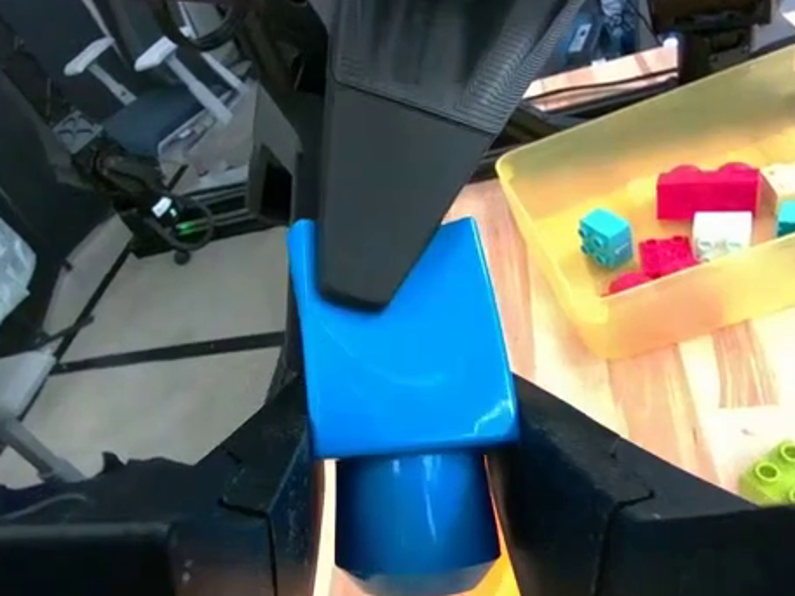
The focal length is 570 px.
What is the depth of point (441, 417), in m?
0.08
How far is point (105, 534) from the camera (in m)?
0.04
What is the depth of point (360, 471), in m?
0.09
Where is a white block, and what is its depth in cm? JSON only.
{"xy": [720, 229], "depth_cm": 37.4}
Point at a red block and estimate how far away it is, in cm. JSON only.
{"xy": [724, 189], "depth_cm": 40.0}
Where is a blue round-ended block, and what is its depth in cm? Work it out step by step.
Pixel: (415, 516)
Edge pixels: (336, 531), (493, 521)
Size in the image = √((493 − 336)² + (531 − 521)²) = 157 px
Actual size ≈ 2.4 cm
Distance = focal length × actual size / size in the image = 570 × 2.4 / 157 = 8.7 cm
